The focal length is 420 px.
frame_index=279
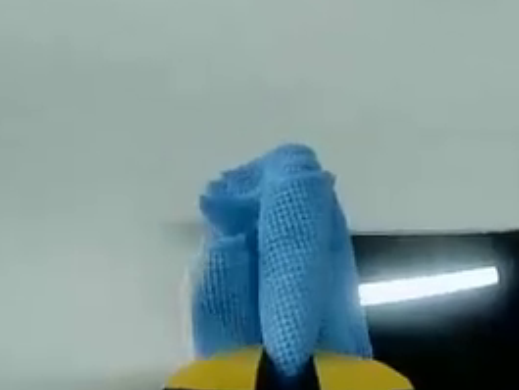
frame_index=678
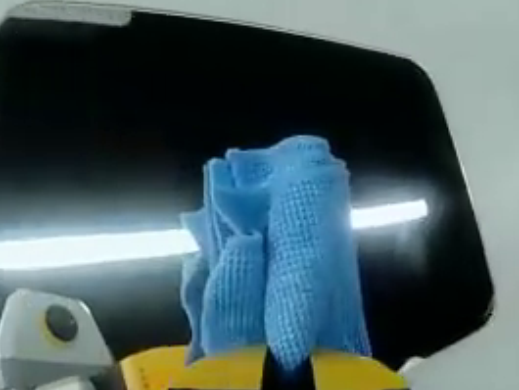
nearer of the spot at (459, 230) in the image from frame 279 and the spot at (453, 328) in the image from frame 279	The spot at (453, 328) in the image from frame 279.
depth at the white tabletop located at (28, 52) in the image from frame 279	153 millimetres.
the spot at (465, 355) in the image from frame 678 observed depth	188 millimetres.
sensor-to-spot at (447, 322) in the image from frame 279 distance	167 millimetres.
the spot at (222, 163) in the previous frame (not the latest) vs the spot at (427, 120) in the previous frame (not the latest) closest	The spot at (222, 163) in the previous frame (not the latest).
